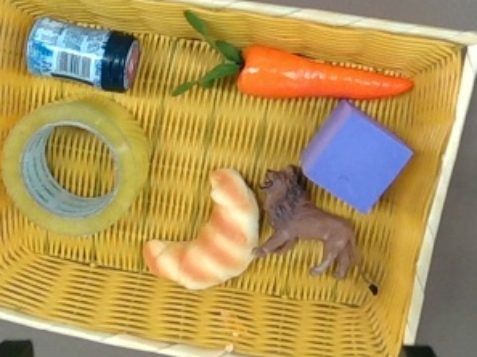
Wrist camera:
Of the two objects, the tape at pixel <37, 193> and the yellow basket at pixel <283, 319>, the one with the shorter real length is the tape.
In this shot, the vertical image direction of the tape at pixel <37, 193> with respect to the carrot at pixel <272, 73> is down.
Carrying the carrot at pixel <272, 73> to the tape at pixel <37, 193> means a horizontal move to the left in the frame.
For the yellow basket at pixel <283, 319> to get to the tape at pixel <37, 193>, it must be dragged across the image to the left.
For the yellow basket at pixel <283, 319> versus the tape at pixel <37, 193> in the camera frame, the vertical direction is down.
